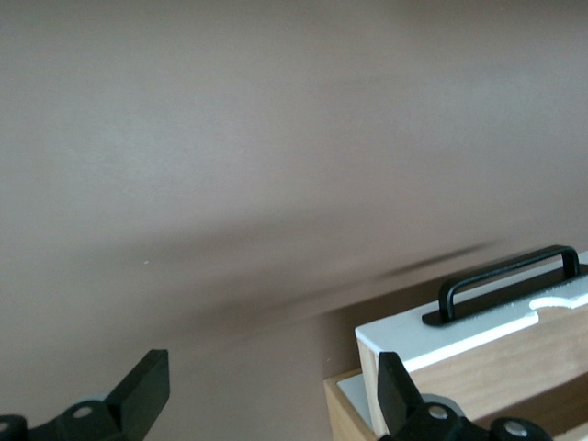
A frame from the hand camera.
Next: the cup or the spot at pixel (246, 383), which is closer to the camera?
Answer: This photo doesn't show any cup.
Point to the handle.
Answer: (507, 265)
Find a panel. Give the pixel, then the depth in m.
Answer: (458, 335), 0.305 m
the depth at the spot at pixel (303, 309)? Answer in m.
Answer: 0.452 m.
